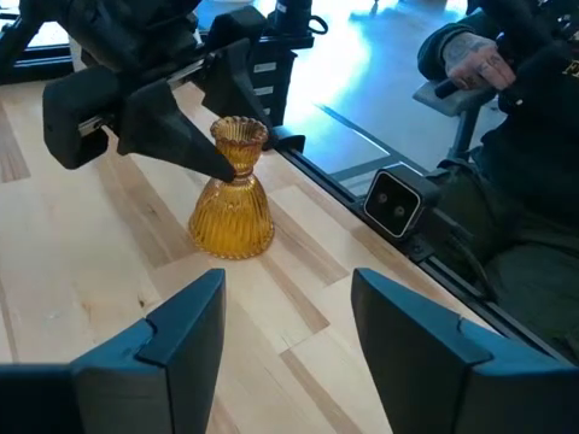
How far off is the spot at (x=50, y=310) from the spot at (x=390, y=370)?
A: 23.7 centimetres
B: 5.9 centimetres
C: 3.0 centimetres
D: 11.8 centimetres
A
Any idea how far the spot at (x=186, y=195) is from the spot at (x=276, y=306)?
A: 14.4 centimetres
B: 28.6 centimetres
A
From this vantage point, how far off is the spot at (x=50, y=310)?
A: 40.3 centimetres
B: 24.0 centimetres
B
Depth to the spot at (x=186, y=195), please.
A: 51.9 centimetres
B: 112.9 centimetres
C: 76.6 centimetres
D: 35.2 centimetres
D
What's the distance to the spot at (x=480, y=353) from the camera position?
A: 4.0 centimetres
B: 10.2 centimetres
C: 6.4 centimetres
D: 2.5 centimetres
C
